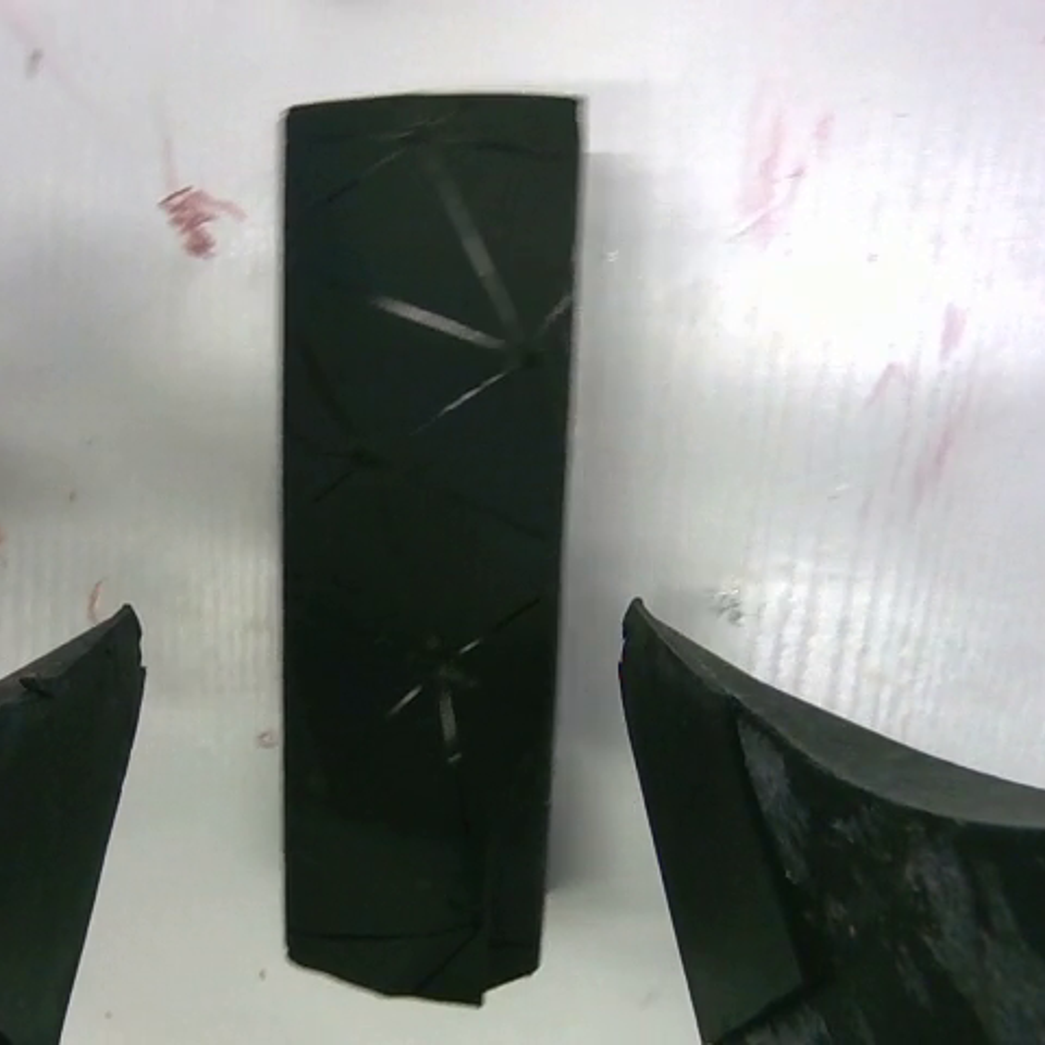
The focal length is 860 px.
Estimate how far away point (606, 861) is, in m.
0.188
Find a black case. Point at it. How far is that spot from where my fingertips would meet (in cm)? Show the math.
Where the fingertips would meet: at (380, 640), depth ≈ 14.9 cm
Black case: at (432, 207), depth ≈ 14.3 cm
Ahead = object depth − fingertip depth = 14.3 − 14.9 = -0.6 cm
Right of the fingertips ≈ 0.9 cm
Down from the fingertips ≈ -7.3 cm
Distance = √(ahead² + right² + down²) = √((-0.6)² + 0.9² + (-7.3)²) = 7.4 cm
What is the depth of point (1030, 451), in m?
0.158
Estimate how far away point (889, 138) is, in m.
0.155
